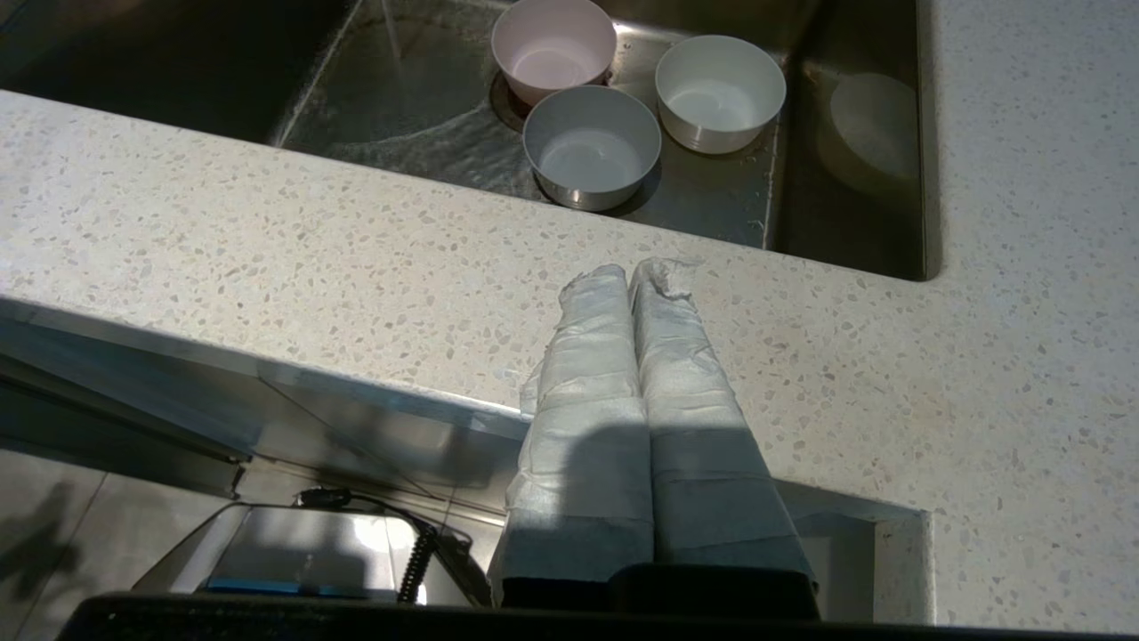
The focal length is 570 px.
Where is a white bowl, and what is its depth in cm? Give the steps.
Location: (722, 85)
Opposite edges: (658, 94), (785, 94)
Apparent size = 785 - 658 = 127 px
Actual size: about 11.9 cm
Depth = focal length * actual size / apparent size = 570 * 11.9 / 127 = 53.4 cm
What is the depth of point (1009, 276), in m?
0.248
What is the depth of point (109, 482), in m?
1.015
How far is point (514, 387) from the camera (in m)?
0.224
